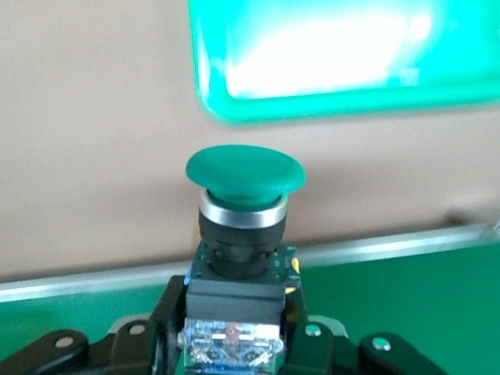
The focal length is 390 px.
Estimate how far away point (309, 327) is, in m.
0.12
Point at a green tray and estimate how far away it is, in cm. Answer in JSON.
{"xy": [324, 14], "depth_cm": 29.7}
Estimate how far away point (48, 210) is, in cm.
33.3
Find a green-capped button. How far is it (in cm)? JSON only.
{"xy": [247, 177], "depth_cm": 12.9}
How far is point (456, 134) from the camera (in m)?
0.30
